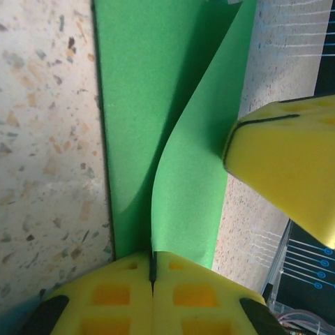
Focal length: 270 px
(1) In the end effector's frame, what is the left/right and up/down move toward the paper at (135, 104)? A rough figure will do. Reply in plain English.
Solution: Move the gripper 1 centimetre left and 5 centimetres up.
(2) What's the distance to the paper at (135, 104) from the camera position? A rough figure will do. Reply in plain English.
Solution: The depth is 8 centimetres.
